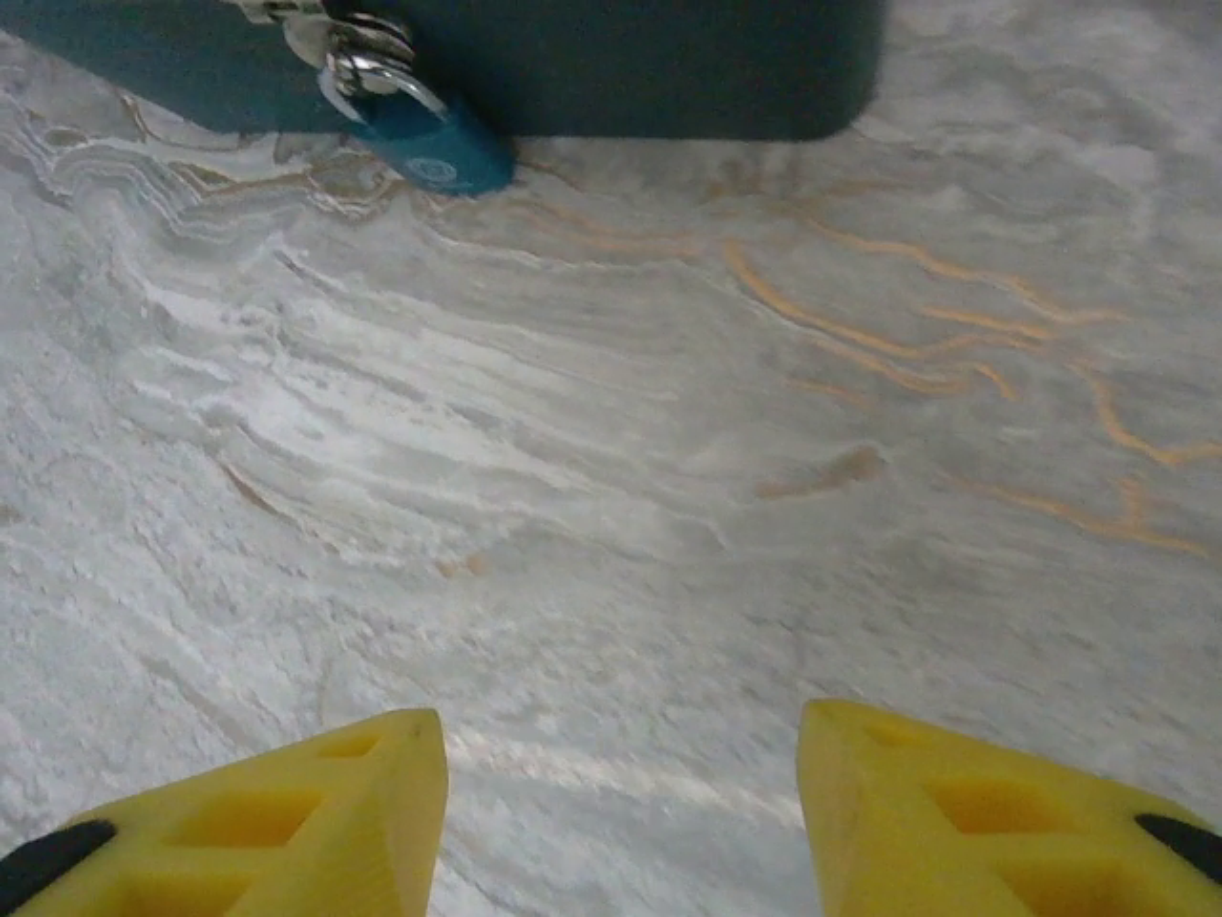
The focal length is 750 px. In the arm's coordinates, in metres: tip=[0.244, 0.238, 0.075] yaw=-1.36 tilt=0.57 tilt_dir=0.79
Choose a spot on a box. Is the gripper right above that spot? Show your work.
Box: at (575, 65)
Where the gripper would land: (720, 641)
Error right in the picture ≈ -0.015 m
Error up in the picture ≈ 0.102 m
Picture right, in the arm's axes = (cos(yaw), sin(yaw)) = (cos(-1.36), sin(-1.36)) = (0.209, -0.978)
Picture up, in the arm's axes = (-sin(yaw), cos(yaw)) = (0.978, 0.209)
Move = error right × picture right + error up × picture up = -0.015 × (0.209, -0.978) + 0.102 × (0.978, 0.209) = (0.097, 0.036) m
Goal = tip + move = (0.244, 0.238) + (0.097, 0.036) = (0.341, 0.274) m
Length of the move = √(0.097² + 0.036²) = 0.103 m
Lined up (within 0.02 m)? 0.103 ≥ 0.02, so no
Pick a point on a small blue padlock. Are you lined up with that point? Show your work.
Small blue padlock: at (436, 144)
Where the gripper would land: (720, 641)
Error right in the picture ≈ -0.048 m
Error up in the picture ≈ 0.098 m
Picture right, in the arm's axes = (cos(yaw), sin(yaw)) = (cos(-1.36), sin(-1.36)) = (0.209, -0.978)
Picture up, in the arm's axes = (-sin(yaw), cos(yaw)) = (0.978, 0.209)
Move = error right × picture right + error up × picture up = -0.048 × (0.209, -0.978) + 0.098 × (0.978, 0.209) = (0.086, 0.067) m
Goal = tip + move = (0.244, 0.238) + (0.086, 0.067) = (0.330, 0.305) m
Length of the move = √(0.086² + 0.067²) = 0.109 m
Lined up (within 0.02 m)? 0.109 ≥ 0.02, so no
